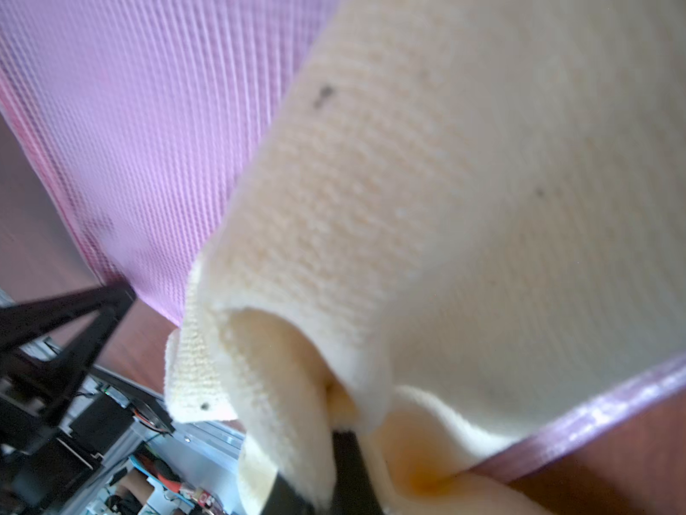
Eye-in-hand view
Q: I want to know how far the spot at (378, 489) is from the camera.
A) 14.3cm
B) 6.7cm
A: B)
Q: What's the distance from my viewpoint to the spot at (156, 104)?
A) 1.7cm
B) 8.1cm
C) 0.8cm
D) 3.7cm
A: B)
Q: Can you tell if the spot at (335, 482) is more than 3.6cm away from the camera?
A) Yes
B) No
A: A)
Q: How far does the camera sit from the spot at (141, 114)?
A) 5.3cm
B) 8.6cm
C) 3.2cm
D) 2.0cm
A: B)
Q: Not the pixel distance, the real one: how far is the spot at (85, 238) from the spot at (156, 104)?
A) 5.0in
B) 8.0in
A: A)
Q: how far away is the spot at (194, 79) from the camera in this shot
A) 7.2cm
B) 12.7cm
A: A)
